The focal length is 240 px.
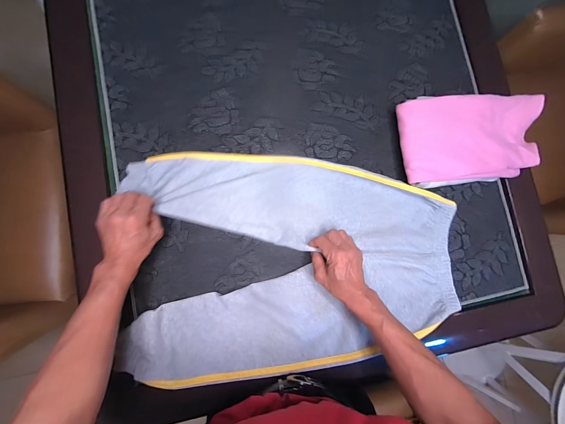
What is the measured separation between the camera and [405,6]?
497 mm

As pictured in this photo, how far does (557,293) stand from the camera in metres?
0.478

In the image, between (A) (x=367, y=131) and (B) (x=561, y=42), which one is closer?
(A) (x=367, y=131)

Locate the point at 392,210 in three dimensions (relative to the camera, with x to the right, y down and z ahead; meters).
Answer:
(0.210, -0.003, 0.467)

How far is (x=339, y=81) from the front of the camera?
48.6 centimetres

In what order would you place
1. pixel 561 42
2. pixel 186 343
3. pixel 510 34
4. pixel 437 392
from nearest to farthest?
pixel 437 392 → pixel 186 343 → pixel 510 34 → pixel 561 42

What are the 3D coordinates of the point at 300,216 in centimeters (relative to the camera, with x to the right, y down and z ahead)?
(3.4, 0.9, 44.6)

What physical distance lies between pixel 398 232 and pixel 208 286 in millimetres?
356

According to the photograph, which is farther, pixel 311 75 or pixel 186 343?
pixel 311 75

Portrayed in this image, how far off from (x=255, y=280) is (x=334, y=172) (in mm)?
249

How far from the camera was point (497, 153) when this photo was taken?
0.436 metres

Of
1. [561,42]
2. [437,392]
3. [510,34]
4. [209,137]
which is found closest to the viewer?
[437,392]

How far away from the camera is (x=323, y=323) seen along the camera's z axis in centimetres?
44.0

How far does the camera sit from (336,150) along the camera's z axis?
478mm

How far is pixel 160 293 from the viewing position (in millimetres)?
420

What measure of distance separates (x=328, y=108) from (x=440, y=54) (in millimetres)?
256

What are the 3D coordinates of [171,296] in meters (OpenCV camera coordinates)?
(-0.192, 0.147, 0.422)

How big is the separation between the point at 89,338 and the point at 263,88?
46.7 cm

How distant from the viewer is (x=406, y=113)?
44.4 cm

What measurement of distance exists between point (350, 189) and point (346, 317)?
0.776 ft

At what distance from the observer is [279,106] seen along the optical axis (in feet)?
1.549

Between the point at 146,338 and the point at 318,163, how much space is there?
416mm

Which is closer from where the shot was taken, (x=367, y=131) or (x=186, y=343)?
(x=186, y=343)
